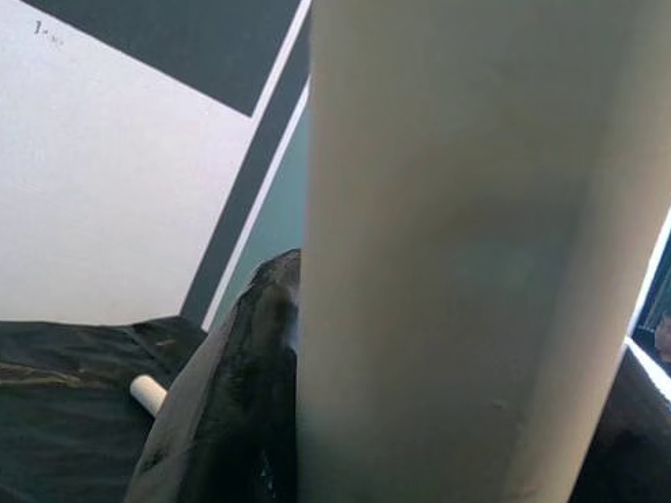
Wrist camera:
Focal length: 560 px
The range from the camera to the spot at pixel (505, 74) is five centimetres.
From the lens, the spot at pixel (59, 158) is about fifty-seven centimetres away.
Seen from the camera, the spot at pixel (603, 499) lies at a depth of six centimetres.
